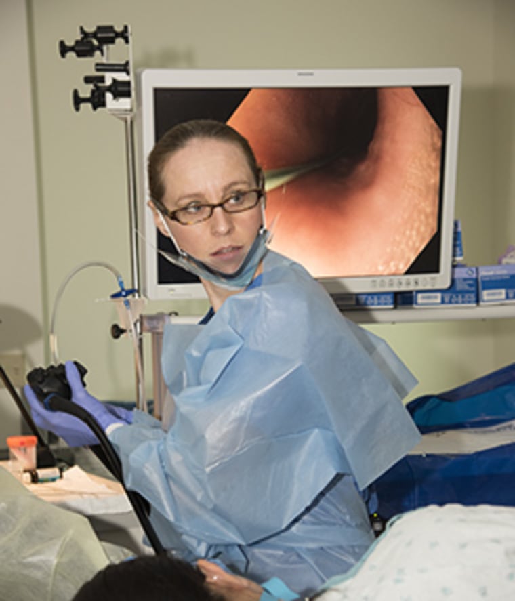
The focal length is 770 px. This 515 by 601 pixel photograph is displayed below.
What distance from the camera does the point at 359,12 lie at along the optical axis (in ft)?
9.62

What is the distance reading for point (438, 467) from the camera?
165cm

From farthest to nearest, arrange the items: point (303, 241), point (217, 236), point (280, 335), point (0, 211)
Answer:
point (0, 211) → point (303, 241) → point (217, 236) → point (280, 335)

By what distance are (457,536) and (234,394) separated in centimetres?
40

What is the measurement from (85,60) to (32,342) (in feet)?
3.36

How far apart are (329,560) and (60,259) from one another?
1903 millimetres

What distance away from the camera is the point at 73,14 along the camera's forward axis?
2.76 metres

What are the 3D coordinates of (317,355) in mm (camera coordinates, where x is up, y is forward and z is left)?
(-82, 1146, -89)

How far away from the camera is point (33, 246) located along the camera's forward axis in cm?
268

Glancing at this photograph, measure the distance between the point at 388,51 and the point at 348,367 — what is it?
2111mm

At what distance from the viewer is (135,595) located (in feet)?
2.48

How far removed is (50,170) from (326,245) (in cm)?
130

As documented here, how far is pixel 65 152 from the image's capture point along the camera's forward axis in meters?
2.78

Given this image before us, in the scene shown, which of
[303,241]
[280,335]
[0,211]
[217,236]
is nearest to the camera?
[280,335]

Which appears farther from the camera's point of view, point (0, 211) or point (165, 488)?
point (0, 211)

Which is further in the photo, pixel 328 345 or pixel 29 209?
pixel 29 209

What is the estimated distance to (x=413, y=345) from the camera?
3061mm

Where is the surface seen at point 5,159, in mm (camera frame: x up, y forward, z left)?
(482, 2631, 863)

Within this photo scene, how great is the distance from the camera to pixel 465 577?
2.68ft

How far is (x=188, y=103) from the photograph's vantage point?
1.78 metres

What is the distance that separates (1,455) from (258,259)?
101 centimetres

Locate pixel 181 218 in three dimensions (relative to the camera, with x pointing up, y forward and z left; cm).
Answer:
(15, 144, 14)

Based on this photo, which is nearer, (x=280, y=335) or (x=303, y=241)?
(x=280, y=335)
